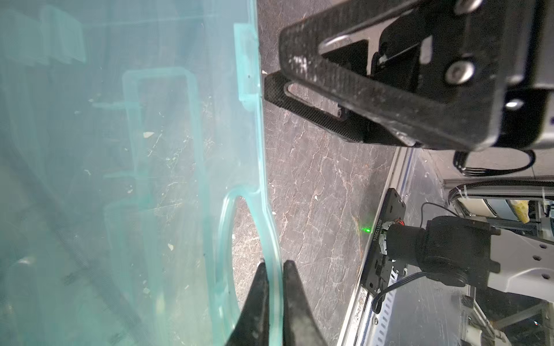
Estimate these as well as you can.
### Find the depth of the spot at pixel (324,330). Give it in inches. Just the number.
11.1

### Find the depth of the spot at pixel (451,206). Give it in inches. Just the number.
23.1

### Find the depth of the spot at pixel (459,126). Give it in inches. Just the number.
2.4

